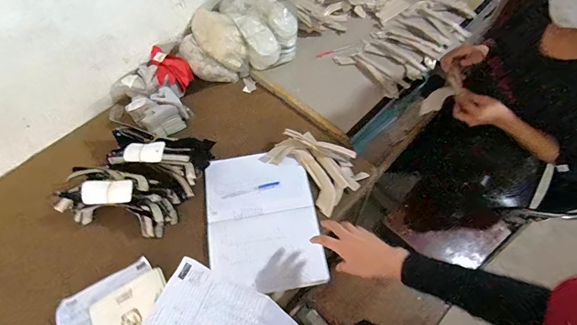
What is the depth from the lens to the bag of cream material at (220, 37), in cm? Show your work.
Edges: (191, 20), (248, 62)
Actual size parallel to the image plane ~ 21.1 cm
Size in pixels = sqrt((248 - 191)**2 + (62 - 20)**2) = 71 px
Focal length ~ 330 px
Distance = focal length * actual size / size in pixels = 330 * 21.1 / 71 = 98.1 cm
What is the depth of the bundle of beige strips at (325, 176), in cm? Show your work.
Edges: (285, 128), (355, 190)
Actual size parallel to the image plane ~ 23.2 cm
Size in pixels = sqrt((355 - 285)**2 + (190 - 128)**2) = 94 px
Distance = focal length * actual size / size in pixels = 330 * 23.2 / 94 = 81.4 cm
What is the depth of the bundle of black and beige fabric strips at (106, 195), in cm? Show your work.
Edges: (54, 193), (178, 218)
Actual size parallel to the image plane ~ 28.8 cm
Size in pixels = sqrt((178 - 54)**2 + (218 - 193)**2) = 126 px
Distance = focal length * actual size / size in pixels = 330 * 28.8 / 126 = 75.4 cm
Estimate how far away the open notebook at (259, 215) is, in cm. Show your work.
Edges: (264, 153), (264, 294)
Actual size parallel to the image plane ~ 32.4 cm
Size in pixels = 294 - 153 = 141 px
Distance = focal length * actual size / size in pixels = 330 * 32.4 / 141 = 75.8 cm
